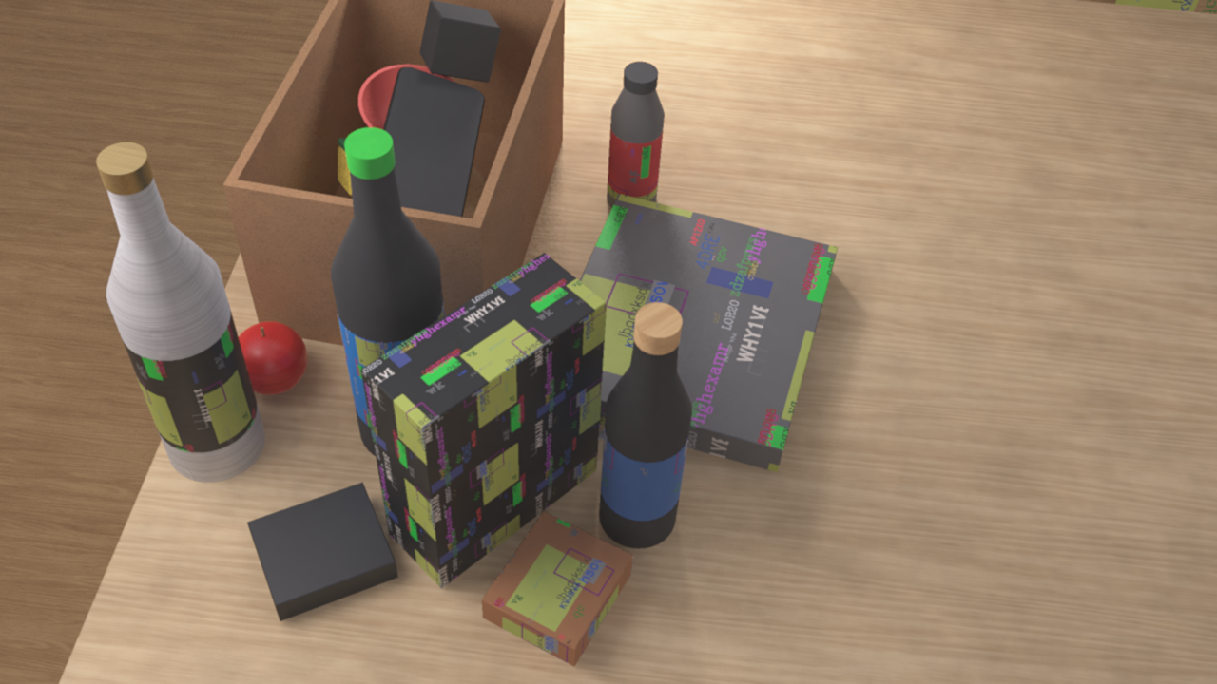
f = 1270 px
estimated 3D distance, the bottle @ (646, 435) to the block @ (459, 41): 419mm
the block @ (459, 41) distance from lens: 1080mm
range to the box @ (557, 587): 909mm
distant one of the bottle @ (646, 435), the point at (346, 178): the point at (346, 178)
